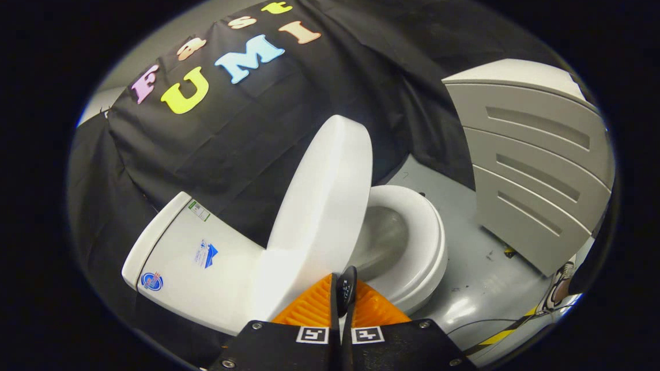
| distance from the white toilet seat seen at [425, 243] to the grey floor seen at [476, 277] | 0.411 m |
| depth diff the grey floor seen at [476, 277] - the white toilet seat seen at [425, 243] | 0.146 m |
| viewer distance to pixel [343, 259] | 0.122 m |
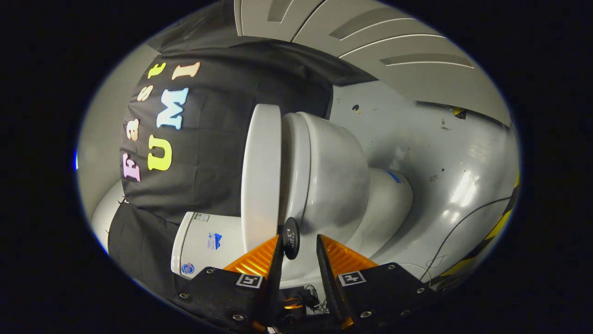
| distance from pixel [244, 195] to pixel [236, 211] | 1.116 m |
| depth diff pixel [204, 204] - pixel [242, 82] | 0.246 m |
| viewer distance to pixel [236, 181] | 1.014 m |
